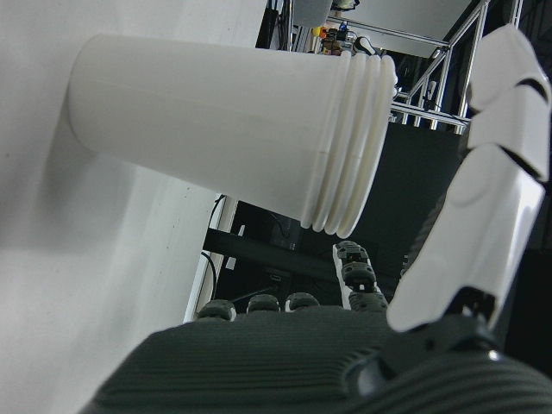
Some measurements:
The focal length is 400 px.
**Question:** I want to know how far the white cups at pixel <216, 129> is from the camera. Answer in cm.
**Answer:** Around 15.1 cm.

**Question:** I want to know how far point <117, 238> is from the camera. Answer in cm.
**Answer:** Around 24.0 cm.

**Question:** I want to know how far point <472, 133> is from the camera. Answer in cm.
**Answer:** Around 8.6 cm.

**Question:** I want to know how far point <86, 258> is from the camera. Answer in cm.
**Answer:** Around 20.9 cm.

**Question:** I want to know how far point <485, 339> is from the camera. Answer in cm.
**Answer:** Around 6.6 cm.

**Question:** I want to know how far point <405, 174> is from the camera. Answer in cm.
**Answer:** Around 64.6 cm.

